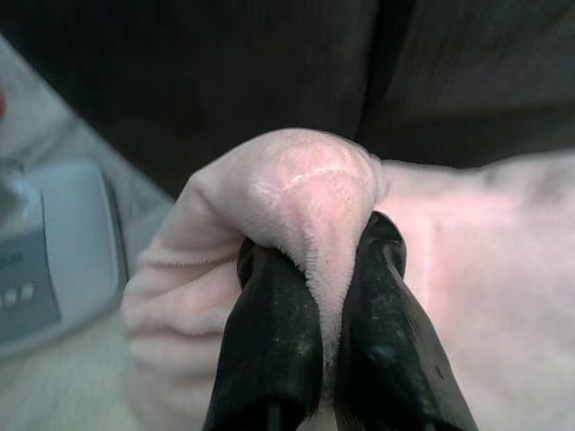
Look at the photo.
Find the real distance, not the image one, between the point at (124, 230) and the point at (441, 100). (in cm) Round it.
43cm.

Estimate the camera's range to the point at (126, 13). (in cm) Round it.
18cm.

How far from the point at (126, 13) is the point at (205, 48)? (in cm) Round it.
4cm.

Estimate the distance between the camera and the point at (328, 214). (in cm) Round it.
7cm.

which is nearer, the point at (205, 48) or the point at (158, 366)
The point at (158, 366).

Estimate, in the real 3D scene, the distance from the point at (328, 214) to the point at (158, 366). (in cm) Round it.
8cm.

depth of the point at (189, 404)
(in cm) Round it.
11cm.

